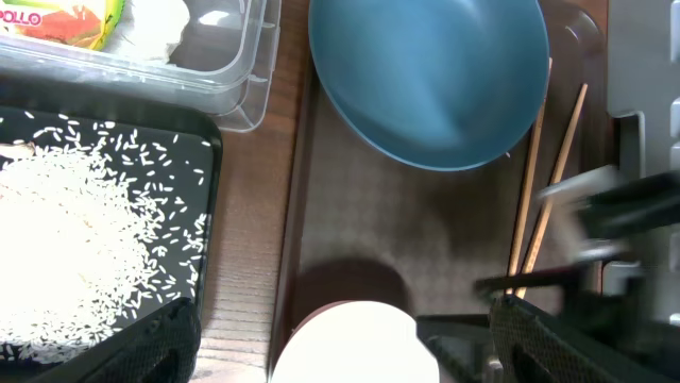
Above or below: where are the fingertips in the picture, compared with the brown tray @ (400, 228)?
Below.
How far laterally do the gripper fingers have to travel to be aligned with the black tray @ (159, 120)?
0.132 meters left.
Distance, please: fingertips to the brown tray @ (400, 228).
0.207 meters.
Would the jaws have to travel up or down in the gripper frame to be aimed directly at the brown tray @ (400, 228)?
Down.
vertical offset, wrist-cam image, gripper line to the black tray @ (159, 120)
0.009 meters up.
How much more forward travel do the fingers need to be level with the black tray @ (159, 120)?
0.175 meters.
